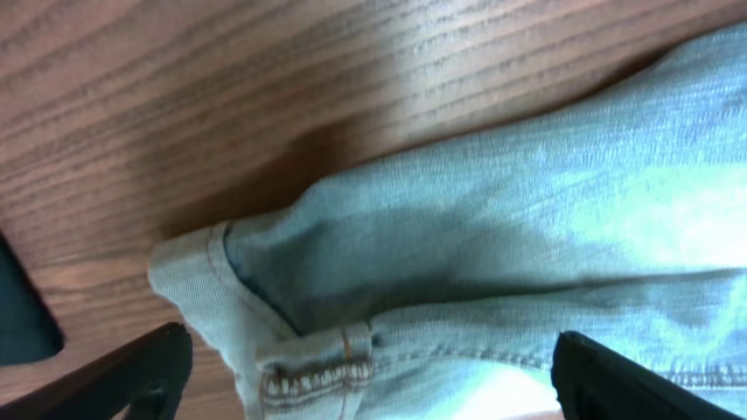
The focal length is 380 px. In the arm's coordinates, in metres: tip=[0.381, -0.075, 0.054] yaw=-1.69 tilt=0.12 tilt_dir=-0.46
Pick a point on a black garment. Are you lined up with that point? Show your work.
Black garment: pixel (29, 331)
Going straight down, the gripper lands at: (367, 249)
Offset right in the image ≈ -0.141 m
Offset up in the image ≈ -0.038 m
Image right, in the arm's axes = (cos(yaw), sin(yaw)) = (cos(-1.69), sin(-1.69)) = (-0.119, -0.993)
Image up, in the arm's axes = (-sin(yaw), cos(yaw)) = (0.993, -0.119)
Move = offset right · image right + offset up · image up = -0.141 · (-0.119, -0.993) + (-0.038) · (0.993, -0.119) = (-0.021, 0.145) m
New position = tip + move = (0.381, -0.075) + (-0.021, 0.145) = (0.360, 0.070) m
Length of the move = √((-0.021)² + 0.145²) = 0.147 m
Lined up (within 0.02 m)? 0.147 ≥ 0.02, so no
